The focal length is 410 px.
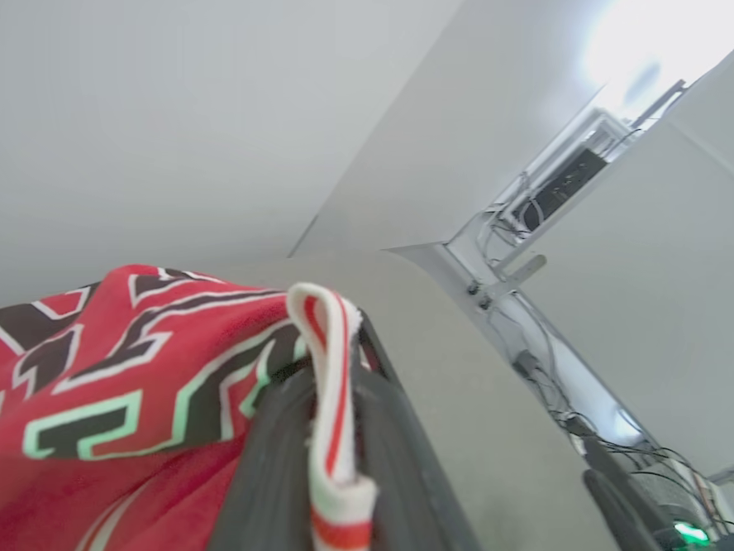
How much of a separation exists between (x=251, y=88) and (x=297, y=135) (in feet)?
0.325

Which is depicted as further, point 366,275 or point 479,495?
point 366,275

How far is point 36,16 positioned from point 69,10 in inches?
0.81

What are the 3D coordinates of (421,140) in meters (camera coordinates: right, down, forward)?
(0.088, -0.219, 0.667)

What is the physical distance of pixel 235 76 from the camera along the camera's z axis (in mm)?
362

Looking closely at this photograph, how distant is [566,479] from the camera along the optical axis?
514 millimetres

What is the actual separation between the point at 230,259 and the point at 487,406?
0.400m

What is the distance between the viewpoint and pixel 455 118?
67.7 cm

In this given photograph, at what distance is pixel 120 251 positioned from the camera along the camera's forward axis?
0.445 m

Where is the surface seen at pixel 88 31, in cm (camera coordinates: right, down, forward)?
(-19.4, -17.0, 25.9)

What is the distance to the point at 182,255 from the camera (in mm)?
520

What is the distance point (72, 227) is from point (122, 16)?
211mm

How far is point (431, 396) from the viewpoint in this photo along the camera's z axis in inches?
17.86

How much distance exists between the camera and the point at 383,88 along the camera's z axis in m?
0.506

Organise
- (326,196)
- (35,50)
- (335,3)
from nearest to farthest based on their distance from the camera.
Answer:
(35,50) < (335,3) < (326,196)

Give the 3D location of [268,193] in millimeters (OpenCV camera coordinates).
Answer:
(-131, -108, 529)

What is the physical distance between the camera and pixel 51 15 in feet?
0.781

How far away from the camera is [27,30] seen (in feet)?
0.775

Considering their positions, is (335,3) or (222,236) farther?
(222,236)

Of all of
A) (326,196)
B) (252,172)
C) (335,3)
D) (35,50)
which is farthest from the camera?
(326,196)

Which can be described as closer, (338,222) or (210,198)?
(210,198)

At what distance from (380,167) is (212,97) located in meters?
0.337

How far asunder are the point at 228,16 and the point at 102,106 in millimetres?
125
